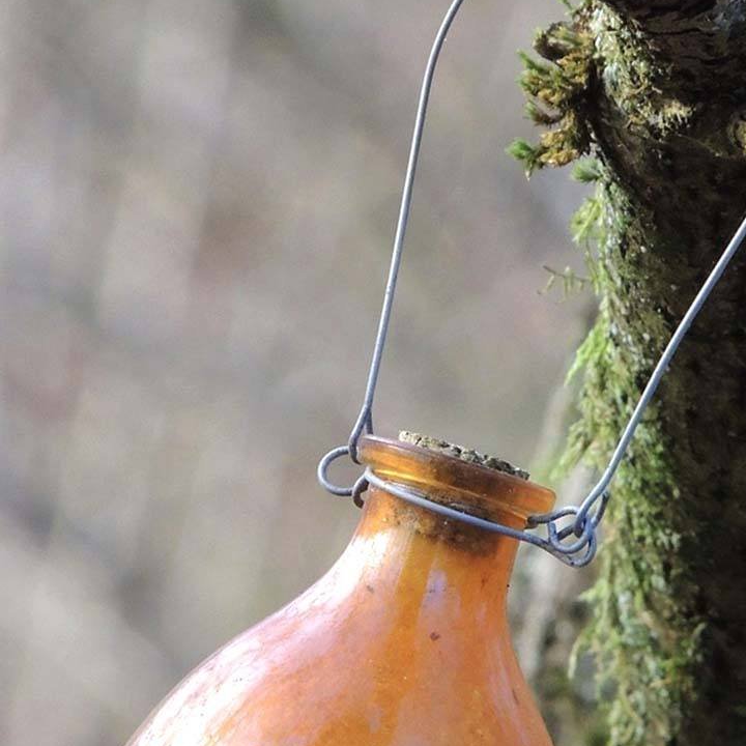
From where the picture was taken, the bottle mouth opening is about 30.1 centimetres away.
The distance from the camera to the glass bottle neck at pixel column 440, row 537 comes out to 30.9 centimetres.
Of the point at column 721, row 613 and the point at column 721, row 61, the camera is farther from the point at column 721, row 613.
